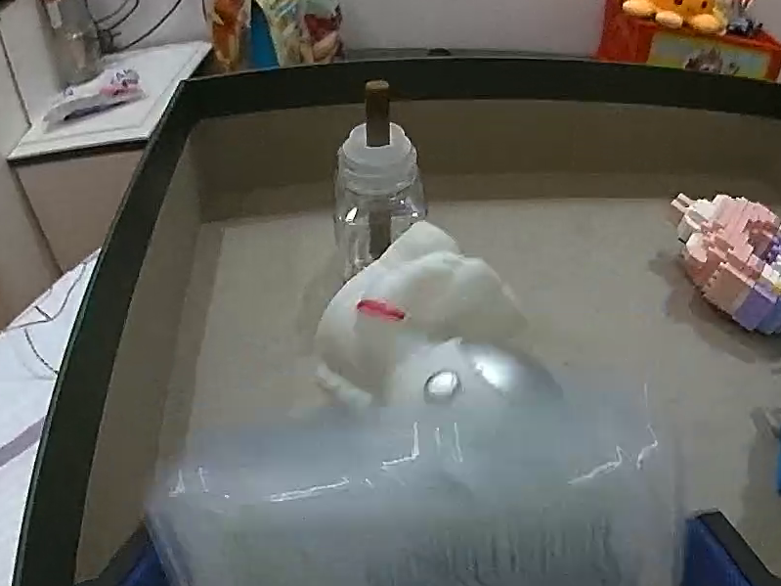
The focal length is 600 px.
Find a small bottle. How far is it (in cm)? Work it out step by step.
Location: (380, 199)
Edge pixels: (335, 185), (417, 169)
Apparent size = sqrt((417 - 335)^2 + (185 - 169)^2) = 84 px
Real size ≈ 2.5 cm
Depth = focal length * real size / apparent size = 600 * 2.5 / 84 = 17.9 cm
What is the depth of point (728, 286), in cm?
18.9
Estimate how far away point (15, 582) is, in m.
0.084
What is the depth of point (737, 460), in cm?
16.5
